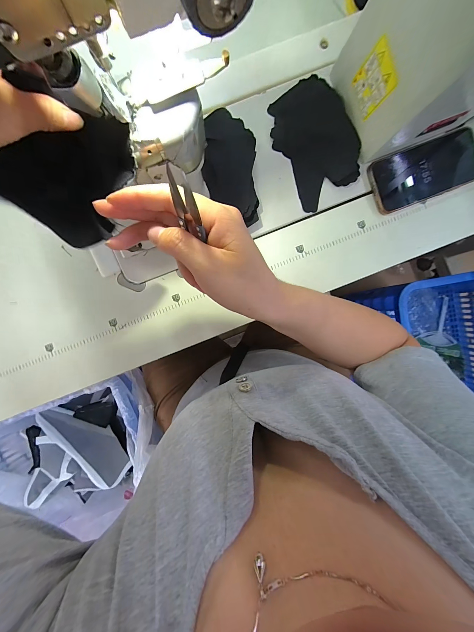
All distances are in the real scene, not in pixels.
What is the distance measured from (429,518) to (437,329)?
91.4 cm

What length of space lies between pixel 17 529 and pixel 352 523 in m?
0.231

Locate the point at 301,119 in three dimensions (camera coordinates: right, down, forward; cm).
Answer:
(8.8, -27.0, 33.4)

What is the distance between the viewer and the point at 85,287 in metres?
0.365

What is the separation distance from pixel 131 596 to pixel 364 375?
0.882 ft

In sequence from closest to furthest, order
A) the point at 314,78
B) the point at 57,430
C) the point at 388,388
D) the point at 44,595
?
the point at 44,595 < the point at 388,388 < the point at 314,78 < the point at 57,430

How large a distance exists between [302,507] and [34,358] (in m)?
0.399

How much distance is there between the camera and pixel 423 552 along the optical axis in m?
0.136

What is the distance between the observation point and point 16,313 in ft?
1.175

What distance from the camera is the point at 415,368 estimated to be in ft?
0.813

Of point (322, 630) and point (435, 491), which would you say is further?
point (435, 491)

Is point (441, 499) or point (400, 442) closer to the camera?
point (441, 499)

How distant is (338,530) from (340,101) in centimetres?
46.6

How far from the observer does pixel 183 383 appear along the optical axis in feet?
1.666

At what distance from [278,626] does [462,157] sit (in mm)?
668

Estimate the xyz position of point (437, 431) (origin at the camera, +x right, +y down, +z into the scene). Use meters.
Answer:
(0.158, 0.091, 0.193)

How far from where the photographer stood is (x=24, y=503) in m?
0.597

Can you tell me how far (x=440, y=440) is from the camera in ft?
0.612

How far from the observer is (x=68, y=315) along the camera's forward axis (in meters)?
0.366

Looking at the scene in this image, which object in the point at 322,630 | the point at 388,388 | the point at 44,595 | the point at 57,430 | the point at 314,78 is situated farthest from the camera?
the point at 57,430

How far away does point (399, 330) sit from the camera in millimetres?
300

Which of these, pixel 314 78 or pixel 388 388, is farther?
pixel 314 78

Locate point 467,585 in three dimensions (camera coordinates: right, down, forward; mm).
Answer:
(118, 138, 125)
